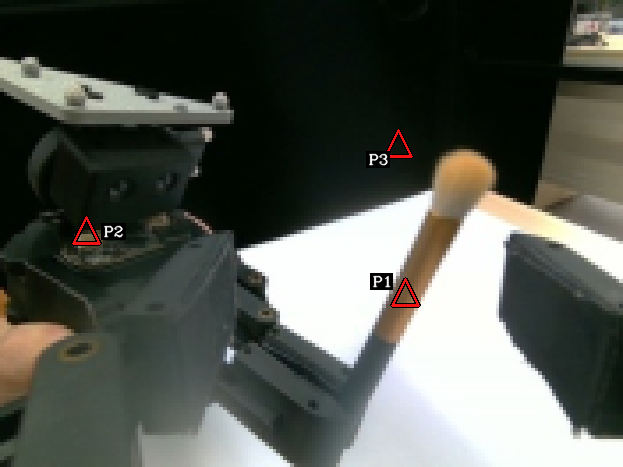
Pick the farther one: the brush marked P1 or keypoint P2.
keypoint P2
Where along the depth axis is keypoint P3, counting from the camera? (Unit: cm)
149.4
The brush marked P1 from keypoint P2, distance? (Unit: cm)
11.2
